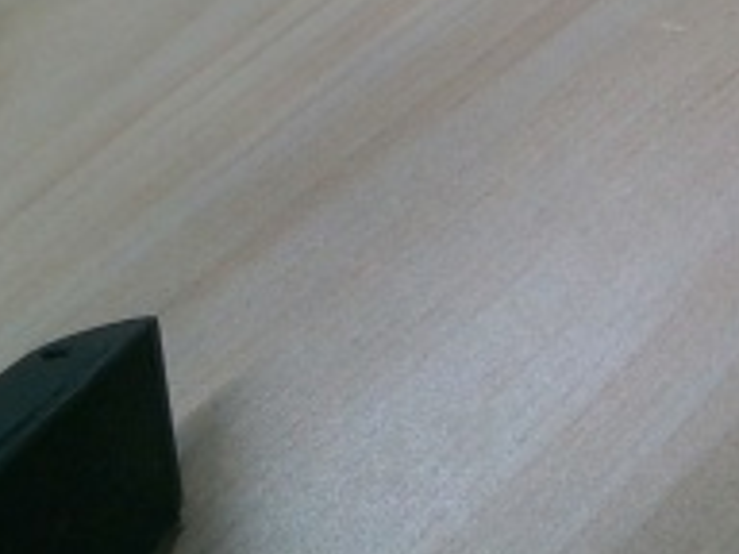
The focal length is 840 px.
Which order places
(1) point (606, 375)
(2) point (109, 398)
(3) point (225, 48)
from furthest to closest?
(3) point (225, 48) > (1) point (606, 375) > (2) point (109, 398)

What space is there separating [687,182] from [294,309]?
0.206 feet

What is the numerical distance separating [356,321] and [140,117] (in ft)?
0.17

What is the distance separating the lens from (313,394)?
117 millimetres

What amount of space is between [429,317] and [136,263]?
0.148 feet

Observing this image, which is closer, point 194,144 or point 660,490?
point 660,490

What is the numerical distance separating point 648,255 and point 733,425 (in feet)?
0.09

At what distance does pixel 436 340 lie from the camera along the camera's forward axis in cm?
11.9

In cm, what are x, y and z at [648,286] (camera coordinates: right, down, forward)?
(4.1, 0.1, 11.8)

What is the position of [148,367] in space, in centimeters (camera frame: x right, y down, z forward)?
(-2.2, 0.9, 8.8)

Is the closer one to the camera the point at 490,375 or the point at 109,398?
the point at 109,398

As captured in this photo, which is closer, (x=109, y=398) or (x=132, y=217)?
(x=109, y=398)

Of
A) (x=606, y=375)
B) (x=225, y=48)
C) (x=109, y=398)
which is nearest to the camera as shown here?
(x=109, y=398)

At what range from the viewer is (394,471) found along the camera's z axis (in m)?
0.11

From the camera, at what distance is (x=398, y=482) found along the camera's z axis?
0.362 feet

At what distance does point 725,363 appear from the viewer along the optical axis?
0.363ft

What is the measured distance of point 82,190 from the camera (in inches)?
5.47

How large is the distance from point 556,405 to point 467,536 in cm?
2.1

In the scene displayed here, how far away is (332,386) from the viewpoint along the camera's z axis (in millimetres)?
118

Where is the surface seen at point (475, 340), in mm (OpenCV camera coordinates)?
(15, 9, 118)

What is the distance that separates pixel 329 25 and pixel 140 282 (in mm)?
55

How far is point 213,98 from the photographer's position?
144mm

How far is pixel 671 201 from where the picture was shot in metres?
0.12
